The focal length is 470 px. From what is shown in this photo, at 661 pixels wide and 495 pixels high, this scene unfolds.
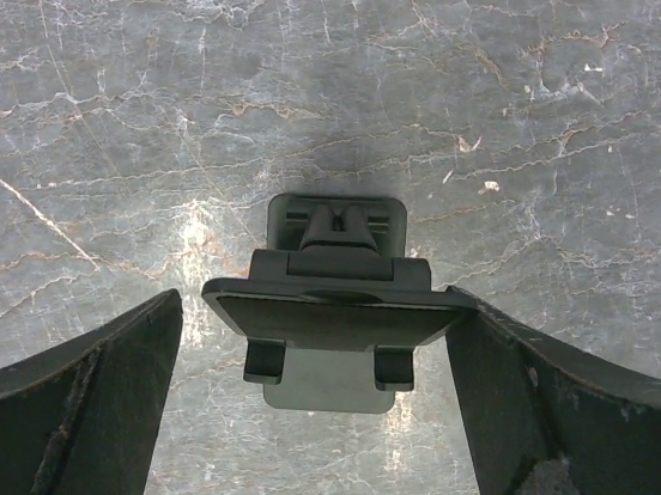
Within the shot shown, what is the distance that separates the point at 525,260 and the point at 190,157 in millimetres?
182

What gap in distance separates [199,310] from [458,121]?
167 millimetres

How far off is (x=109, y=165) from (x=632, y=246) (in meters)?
0.277

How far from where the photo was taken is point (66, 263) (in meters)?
0.245

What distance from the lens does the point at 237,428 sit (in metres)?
0.259

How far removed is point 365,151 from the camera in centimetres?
24.0

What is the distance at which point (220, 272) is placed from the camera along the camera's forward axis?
247mm

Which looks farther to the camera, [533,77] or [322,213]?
[533,77]

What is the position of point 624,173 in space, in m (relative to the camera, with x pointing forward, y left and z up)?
(0.244, -0.152, 0.038)

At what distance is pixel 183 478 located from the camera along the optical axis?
0.262 m

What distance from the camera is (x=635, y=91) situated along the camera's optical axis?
239 mm

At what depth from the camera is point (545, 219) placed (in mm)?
247

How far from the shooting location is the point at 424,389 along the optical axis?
258mm

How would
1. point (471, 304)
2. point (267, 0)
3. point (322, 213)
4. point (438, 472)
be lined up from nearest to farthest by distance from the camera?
point (471, 304)
point (322, 213)
point (267, 0)
point (438, 472)

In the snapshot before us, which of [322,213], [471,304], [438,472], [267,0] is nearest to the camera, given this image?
[471,304]

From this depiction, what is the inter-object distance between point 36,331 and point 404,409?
20.5cm

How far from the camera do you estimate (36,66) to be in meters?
0.231

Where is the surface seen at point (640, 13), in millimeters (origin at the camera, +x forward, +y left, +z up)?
(234, -153, 116)

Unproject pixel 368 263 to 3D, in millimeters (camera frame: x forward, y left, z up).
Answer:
(146, -12, -5)

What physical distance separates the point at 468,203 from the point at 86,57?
8.21 inches

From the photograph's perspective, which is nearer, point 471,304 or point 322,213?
point 471,304

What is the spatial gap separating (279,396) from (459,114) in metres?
0.173
